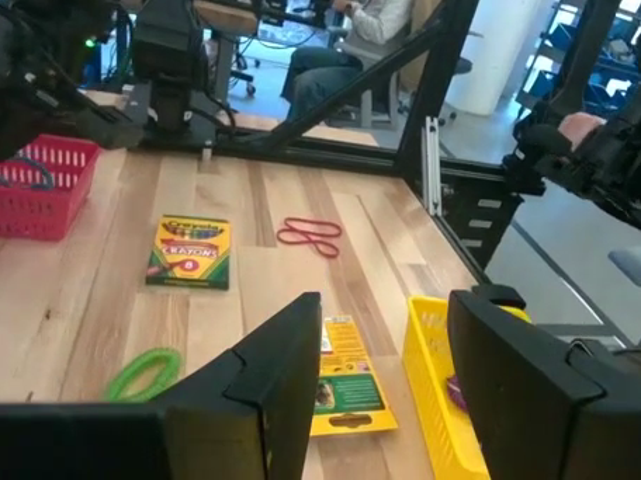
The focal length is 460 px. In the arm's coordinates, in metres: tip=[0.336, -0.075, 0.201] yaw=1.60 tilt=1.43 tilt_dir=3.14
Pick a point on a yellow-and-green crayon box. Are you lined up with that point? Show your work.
Yellow-and-green crayon box: at (191, 247)
Where the gripper would land if lowered vertically: below the image
Gap right in the image ≈ -0.124 m
Gap up in the image ≈ 0.290 m
Image right, in the arm's axes = (cos(yaw), sin(yaw)) = (cos(1.60), sin(1.60)) = (-0.029, 1.000)
Image up, in the arm's axes = (-sin(yaw), cos(yaw)) = (-1.000, -0.029)
Move = gap right × image right + gap up × image up = -0.124 × (-0.029, 1.000) + 0.290 × (-1.000, -0.029) = (-0.286, -0.132) m
Goal = tip + move = (0.336, -0.075) + (-0.286, -0.132) = (0.050, -0.207) m
Distance to move = √((-0.286)² + (-0.132)²) = 0.315 m
Lined up (within 0.02 m)? 0.315 ≥ 0.02, so no
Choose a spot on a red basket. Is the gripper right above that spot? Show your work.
Red basket: at (16, 212)
Where the gripper would land if lowered vertically: below the image
Gap right in the image ≈ -0.265 m
Gap up in the image ≈ 0.257 m
Image right, in the arm's axes = (cos(yaw), sin(yaw)) = (cos(1.60), sin(1.60)) = (-0.029, 1.000)
Image up, in the arm's axes = (-sin(yaw), cos(yaw)) = (-1.000, -0.029)
Move = gap right × image right + gap up × image up = -0.265 × (-0.029, 1.000) + 0.257 × (-1.000, -0.029) = (-0.249, -0.272) m
Goal = tip + move = (0.336, -0.075) + (-0.249, -0.272) = (0.087, -0.347) m
Distance to move = √((-0.249)² + (-0.272)²) = 0.369 m
Lined up (within 0.02 m)? 0.369 ≥ 0.02, so no
